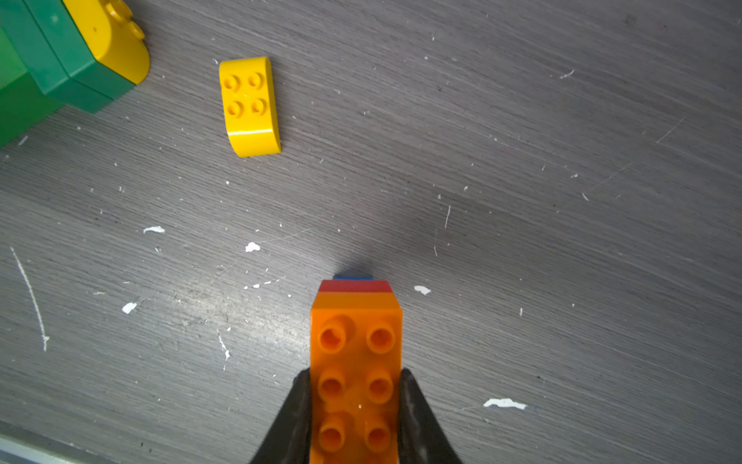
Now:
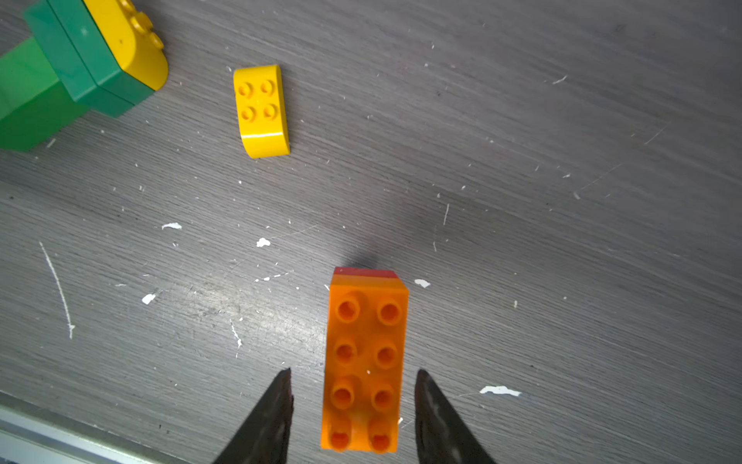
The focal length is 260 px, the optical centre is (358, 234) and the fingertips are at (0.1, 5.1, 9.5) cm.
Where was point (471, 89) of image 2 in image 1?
[473, 83]
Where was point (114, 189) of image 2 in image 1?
[92, 190]
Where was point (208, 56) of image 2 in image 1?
[193, 47]
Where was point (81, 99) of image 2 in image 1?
[51, 92]
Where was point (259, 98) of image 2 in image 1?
[247, 92]
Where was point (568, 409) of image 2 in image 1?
[576, 422]
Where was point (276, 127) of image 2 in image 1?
[265, 124]
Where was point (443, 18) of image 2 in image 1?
[443, 8]
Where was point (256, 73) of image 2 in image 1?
[243, 65]
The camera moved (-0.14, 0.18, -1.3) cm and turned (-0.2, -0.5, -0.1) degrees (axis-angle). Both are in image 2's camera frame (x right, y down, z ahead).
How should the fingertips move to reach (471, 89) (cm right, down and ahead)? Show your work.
Same point in image 1: (473, 83)
Lens distortion: small
Without the rotation = (473, 83) rotated by (0.2, 0.5, 0.1) degrees = (476, 81)
Shift in y = 81 - 89 = -8 px, too small to triangulate
Depth by eye ≈ 20.7 cm
Right of the camera ≈ 9.0 cm
Down from the camera ≈ -10.8 cm
From the fingertips = (right, down, depth) - fingertips = (9.0, -10.8, 20.7) - (0.1, 5.1, 9.5) = (8.9, -15.9, 11.2) cm
If I closed now, would that point be between the fingertips? no
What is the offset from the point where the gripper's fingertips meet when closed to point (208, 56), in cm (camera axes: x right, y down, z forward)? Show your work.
Same point in image 1: (193, 47)
Lens distortion: small
Without the rotation = (193, 47) rotated by (0.2, 0.5, 0.1) degrees = (196, 46)
Shift in x = 196 - 208 = -12 px
Pixels from centre = 196 - 358 = -162 px
Depth = (focal length * move right - pixels from centre * move ahead) / shift = (260 * (-0.14) - (-162) * (-1.3)) / (-12) = (-36.4 - 210.6) / (-12) = -247 / (-12) = 20.6 cm
Right of the camera ≈ -11.9 cm
Down from the camera ≈ -13.2 cm
From the fingertips = (right, down, depth) - fingertips = (-11.9, -13.2, 20.6) - (0.1, 5.1, 9.5) = (-12.0, -18.3, 11.1) cm
If I closed now, would that point be between the fingertips? no
